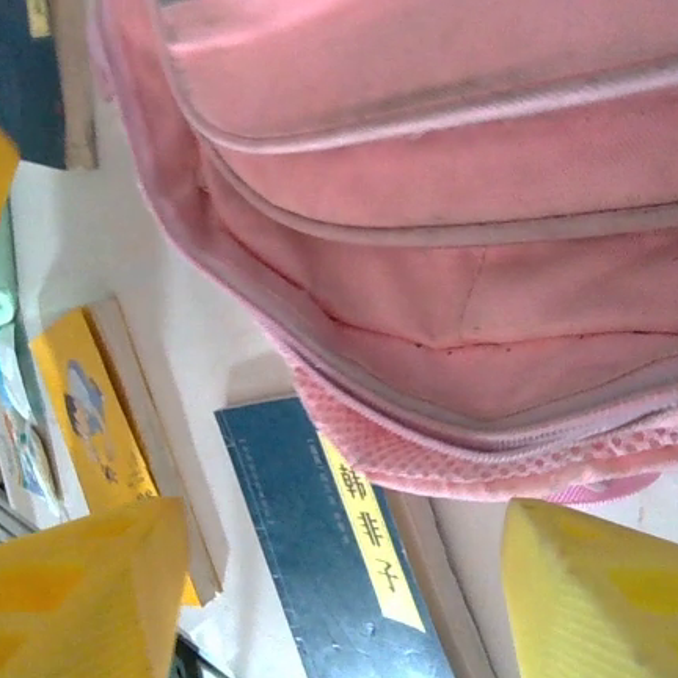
Prompt: In the wrist camera's image, what's the vertical gap between the dark blue book at pixel (357, 612) and the gripper's pointing direction?
Response: Down 19.4 centimetres

Prompt: how far to strafe and how far to raise or lower to aim at the pink bag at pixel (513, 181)
Response: Right 4.0 centimetres / up 3.3 centimetres

Prompt: Sideways, where's the dark blue book at pixel (357, 612) compared to the fingertips?
Response: Right 0.7 centimetres

Prompt: How far away from the viewer does the dark blue book at pixel (357, 612) sit?
Response: 29.8 centimetres

